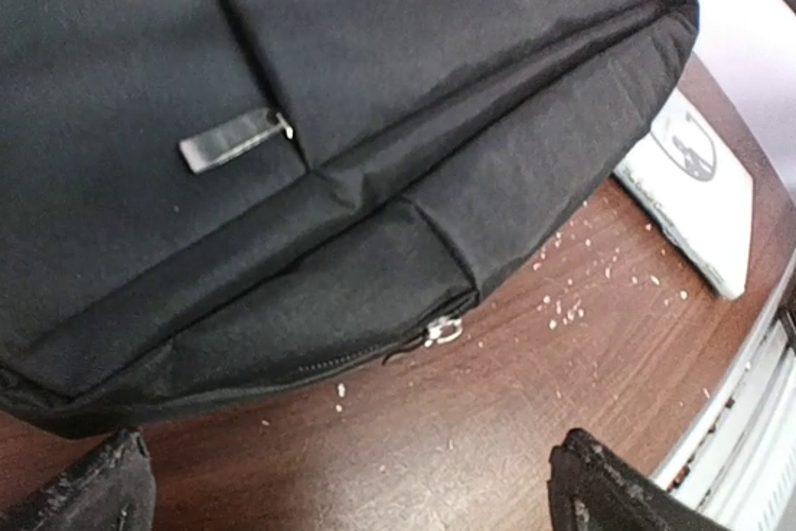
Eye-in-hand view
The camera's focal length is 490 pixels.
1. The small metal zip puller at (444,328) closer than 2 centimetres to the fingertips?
No.
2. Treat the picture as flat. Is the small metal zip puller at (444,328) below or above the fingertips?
Above.
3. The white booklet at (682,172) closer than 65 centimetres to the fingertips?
Yes.
